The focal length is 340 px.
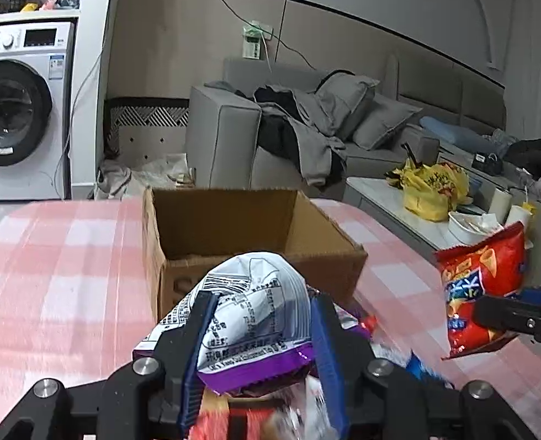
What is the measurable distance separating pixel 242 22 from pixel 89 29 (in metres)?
1.546

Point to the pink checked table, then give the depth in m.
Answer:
(41, 309), 0.432 m

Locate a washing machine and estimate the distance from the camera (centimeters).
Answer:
[8,116], 167.6 centimeters

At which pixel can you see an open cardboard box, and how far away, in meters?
(240, 238), 0.619 meters

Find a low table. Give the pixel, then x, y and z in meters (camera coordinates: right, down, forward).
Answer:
[413, 223], at (0.635, 0.019, 1.418)

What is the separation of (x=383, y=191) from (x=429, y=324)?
1320 millimetres

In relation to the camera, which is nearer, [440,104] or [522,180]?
[522,180]

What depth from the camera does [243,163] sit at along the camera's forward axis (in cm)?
190.7

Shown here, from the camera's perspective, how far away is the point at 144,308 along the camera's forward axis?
50.1cm

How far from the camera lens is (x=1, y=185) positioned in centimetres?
177.5

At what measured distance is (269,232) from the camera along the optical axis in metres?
0.637

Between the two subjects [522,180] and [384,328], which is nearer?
[384,328]

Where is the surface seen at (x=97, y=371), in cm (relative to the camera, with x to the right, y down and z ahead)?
(-22.4, 19.8, 37.1)

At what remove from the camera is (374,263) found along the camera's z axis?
0.762m

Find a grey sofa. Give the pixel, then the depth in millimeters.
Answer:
(226, 135), 1795 millimeters

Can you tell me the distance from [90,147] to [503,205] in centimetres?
253.2

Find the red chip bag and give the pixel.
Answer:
(483, 287)

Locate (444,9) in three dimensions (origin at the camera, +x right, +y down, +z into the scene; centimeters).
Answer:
(227.9, -272.3, 336.7)

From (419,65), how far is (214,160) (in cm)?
308.4

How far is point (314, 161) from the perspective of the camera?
7.202 ft

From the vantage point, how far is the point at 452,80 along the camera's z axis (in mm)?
3772

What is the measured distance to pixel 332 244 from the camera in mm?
527

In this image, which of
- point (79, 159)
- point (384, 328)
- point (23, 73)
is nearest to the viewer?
point (384, 328)
